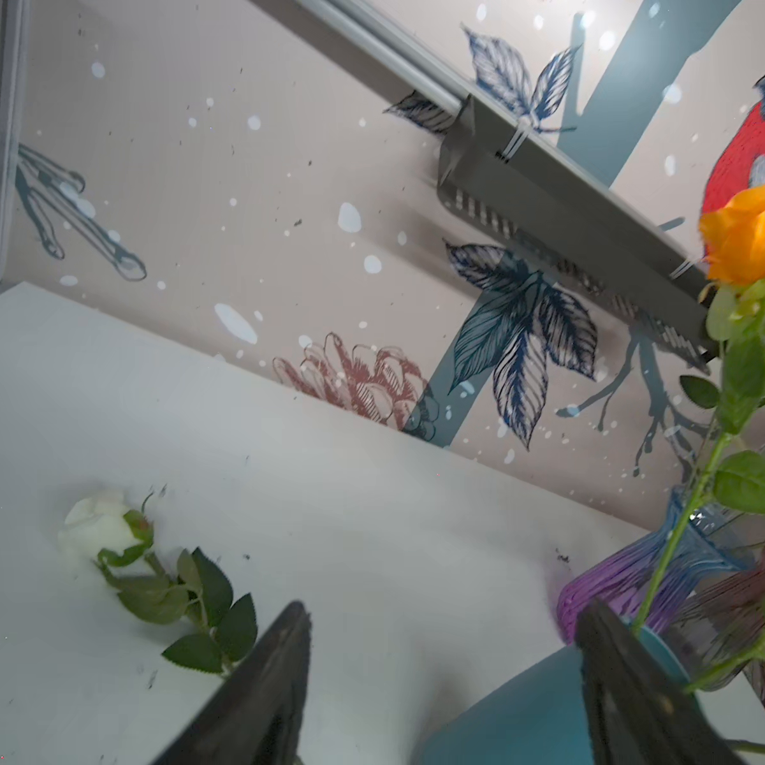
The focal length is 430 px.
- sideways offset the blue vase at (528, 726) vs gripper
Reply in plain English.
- 55 mm right.
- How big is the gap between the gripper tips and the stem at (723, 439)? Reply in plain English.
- Approximately 237 mm.
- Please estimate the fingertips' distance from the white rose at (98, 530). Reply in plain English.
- My estimate: 342 mm.
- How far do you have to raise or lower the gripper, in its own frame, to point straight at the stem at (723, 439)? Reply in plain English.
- It's 61 mm down.
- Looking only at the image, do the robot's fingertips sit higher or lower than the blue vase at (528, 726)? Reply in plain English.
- The robot's fingertips are higher in the image.
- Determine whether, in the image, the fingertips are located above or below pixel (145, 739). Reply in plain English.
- The fingertips appear above pixel (145, 739) in the image.
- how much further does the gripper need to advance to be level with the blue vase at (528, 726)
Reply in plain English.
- 84 mm along the approach axis.
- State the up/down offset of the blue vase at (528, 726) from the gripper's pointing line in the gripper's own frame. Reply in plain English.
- Roughly 213 mm down.
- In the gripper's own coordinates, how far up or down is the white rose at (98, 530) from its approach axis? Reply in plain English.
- Shift 151 mm down.
